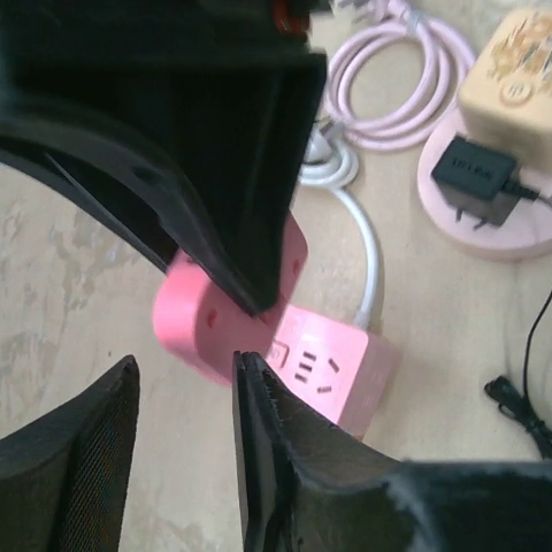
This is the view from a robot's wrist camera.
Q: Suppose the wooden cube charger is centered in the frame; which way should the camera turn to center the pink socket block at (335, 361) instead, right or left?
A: Left
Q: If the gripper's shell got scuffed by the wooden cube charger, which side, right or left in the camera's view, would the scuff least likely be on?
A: Left
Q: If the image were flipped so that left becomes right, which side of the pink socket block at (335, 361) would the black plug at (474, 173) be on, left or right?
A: Left
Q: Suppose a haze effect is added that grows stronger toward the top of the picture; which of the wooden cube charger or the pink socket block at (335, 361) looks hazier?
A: The wooden cube charger
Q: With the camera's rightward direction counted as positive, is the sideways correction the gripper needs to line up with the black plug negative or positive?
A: Positive
